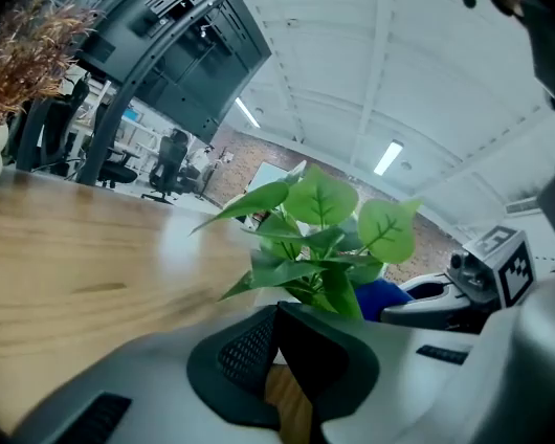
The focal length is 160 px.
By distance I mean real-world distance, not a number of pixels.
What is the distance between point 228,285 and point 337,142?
3.966 m

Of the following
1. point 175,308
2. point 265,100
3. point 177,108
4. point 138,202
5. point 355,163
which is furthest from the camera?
point 355,163

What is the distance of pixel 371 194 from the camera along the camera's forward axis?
3.519m

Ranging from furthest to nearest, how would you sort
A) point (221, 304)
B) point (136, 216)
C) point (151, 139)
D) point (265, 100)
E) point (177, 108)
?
point (265, 100) → point (151, 139) → point (177, 108) → point (136, 216) → point (221, 304)

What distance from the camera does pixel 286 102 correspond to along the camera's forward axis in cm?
267.0

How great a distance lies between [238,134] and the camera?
4.476 meters

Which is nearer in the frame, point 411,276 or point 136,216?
point 136,216

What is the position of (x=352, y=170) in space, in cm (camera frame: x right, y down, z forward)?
(186.5, -130.5, 367.2)

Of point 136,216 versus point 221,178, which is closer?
point 136,216

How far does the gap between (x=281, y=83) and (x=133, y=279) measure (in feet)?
10.708

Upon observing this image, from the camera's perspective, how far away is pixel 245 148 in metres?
4.371

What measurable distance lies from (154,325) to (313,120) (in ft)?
12.497

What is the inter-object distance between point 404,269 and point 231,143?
5774 millimetres

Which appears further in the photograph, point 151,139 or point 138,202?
point 151,139

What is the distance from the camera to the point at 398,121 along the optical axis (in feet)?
6.066

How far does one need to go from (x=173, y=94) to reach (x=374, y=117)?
9.239 ft

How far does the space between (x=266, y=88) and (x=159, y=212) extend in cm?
348.2

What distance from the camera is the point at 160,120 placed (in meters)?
2.419

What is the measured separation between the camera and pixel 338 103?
2.221 m

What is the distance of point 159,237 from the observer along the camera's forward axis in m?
0.235

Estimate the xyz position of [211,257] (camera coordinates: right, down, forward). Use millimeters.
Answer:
(-126, 66, 283)

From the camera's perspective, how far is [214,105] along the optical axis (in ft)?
1.998

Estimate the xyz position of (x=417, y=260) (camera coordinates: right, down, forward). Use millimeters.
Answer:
(3353, 882, 3024)
